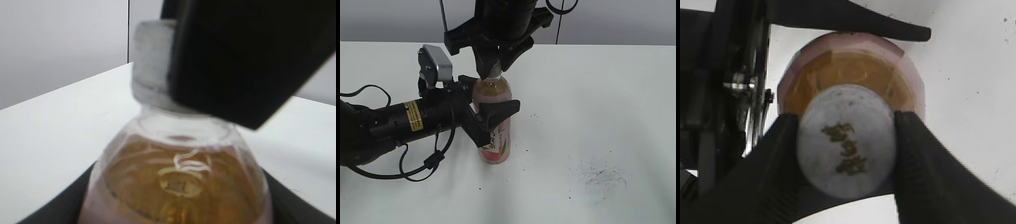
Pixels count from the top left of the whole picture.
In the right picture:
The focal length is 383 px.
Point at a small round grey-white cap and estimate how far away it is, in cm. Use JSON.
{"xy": [848, 140], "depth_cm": 10.5}
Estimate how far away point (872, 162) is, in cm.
10.6
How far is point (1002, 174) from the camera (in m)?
0.32
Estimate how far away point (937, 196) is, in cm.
7.5
